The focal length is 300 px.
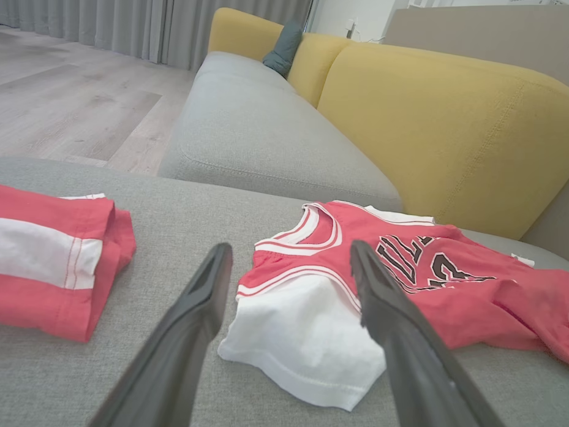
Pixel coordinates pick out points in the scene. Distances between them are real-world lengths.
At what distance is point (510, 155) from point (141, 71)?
293.1 centimetres

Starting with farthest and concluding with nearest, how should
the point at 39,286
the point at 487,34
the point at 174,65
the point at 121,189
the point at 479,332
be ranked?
the point at 174,65 > the point at 487,34 > the point at 121,189 > the point at 479,332 > the point at 39,286

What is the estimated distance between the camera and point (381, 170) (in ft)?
2.985

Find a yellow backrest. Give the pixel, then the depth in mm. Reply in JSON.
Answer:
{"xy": [448, 127], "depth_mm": 693}

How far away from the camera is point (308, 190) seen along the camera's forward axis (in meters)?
0.632

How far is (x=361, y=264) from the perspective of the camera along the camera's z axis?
3.63 inches

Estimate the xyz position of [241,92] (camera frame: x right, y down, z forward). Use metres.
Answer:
(-0.158, -0.442, 1.108)

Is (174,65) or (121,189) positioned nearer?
(121,189)

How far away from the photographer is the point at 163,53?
3.249m

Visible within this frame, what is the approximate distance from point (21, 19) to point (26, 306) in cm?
408.2

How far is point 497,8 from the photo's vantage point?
991 mm

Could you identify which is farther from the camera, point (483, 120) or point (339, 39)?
point (339, 39)

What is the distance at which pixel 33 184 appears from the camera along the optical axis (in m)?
0.321

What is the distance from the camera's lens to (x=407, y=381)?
0.062m

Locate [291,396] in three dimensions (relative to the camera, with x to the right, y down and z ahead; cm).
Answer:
(0.4, 11.9, 18.8)

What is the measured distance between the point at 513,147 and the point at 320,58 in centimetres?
131.3

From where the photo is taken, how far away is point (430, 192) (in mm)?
712

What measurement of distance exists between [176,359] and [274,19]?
12.632 feet
